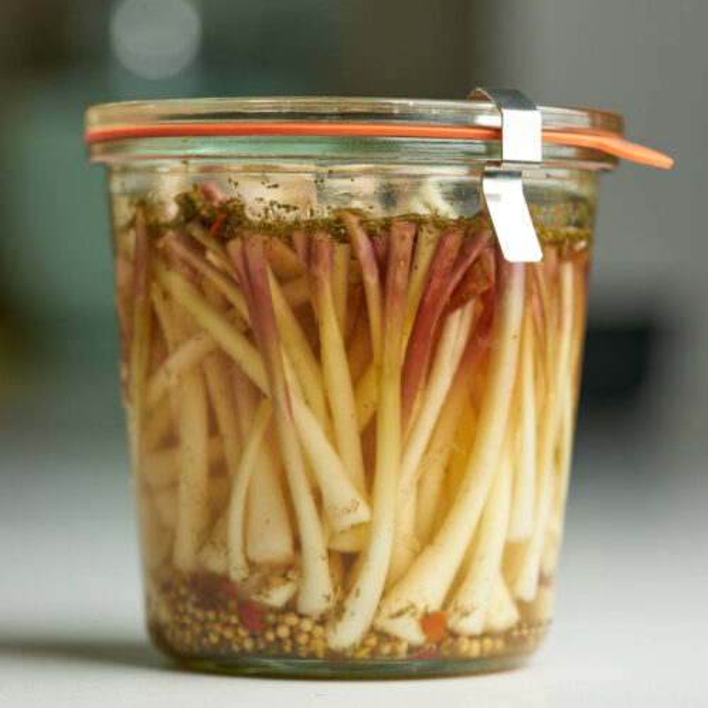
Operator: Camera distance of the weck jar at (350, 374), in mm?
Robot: Somewhere near 441 mm.
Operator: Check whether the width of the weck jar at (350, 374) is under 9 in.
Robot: Yep.
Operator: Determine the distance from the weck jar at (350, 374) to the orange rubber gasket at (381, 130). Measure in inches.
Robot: It comes to 1.9 in.
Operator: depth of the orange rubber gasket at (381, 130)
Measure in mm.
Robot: Its depth is about 433 mm.
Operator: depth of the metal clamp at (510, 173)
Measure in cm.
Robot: Close to 44.4 cm.
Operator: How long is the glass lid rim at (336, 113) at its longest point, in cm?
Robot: around 10.4 cm
